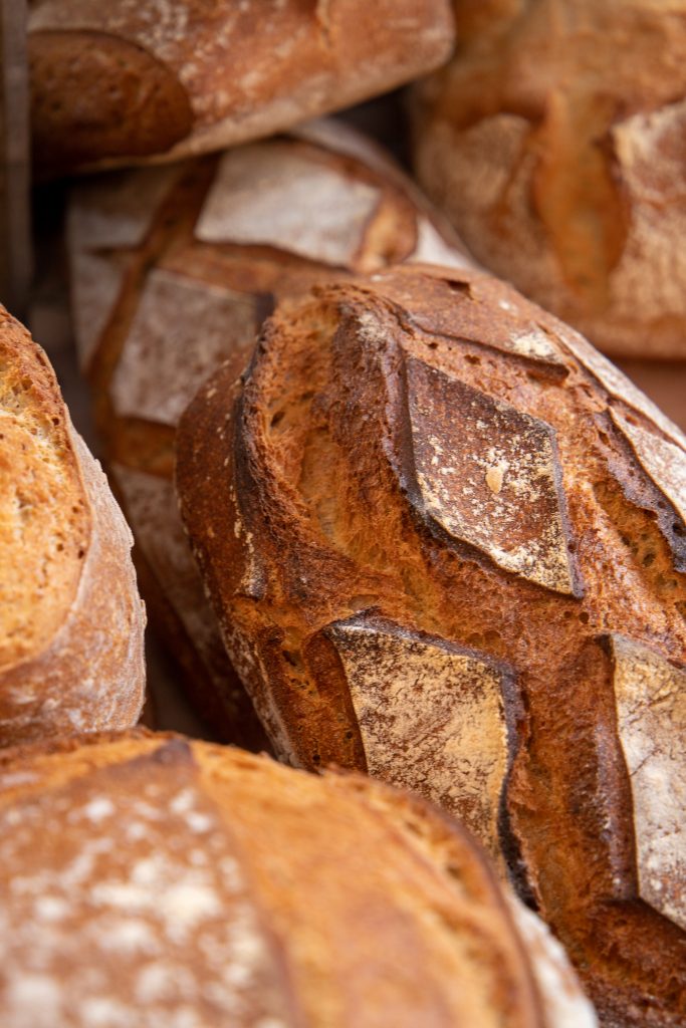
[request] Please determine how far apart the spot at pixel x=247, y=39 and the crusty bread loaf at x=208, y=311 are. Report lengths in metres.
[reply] Estimated: 0.097 metres.
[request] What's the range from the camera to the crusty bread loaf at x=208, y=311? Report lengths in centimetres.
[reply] I'd say 55.8 centimetres.
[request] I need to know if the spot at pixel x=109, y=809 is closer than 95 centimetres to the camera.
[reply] Yes.
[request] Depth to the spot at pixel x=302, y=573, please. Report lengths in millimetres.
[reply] Depth: 460 millimetres.
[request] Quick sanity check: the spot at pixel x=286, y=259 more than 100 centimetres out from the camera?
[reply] No.
